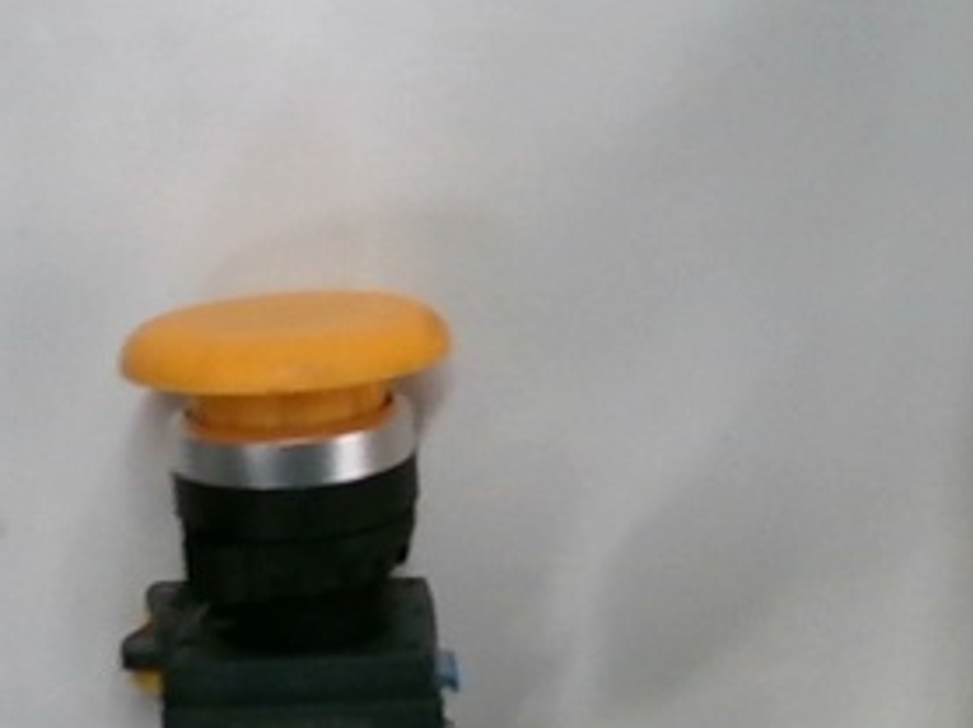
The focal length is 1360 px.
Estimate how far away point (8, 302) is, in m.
0.207
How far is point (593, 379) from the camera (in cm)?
20.4
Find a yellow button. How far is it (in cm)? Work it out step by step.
Pixel: (271, 369)
Endpoints: (140, 382), (449, 346)
Size in the image = √((449 - 140)² + (382 - 346)²) = 311 px
Real size ≈ 4.2 cm
Distance from the camera = focal length · real size / size in the image = 1360 · 4.2 / 311 = 18.4 cm
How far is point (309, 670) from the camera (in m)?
0.170
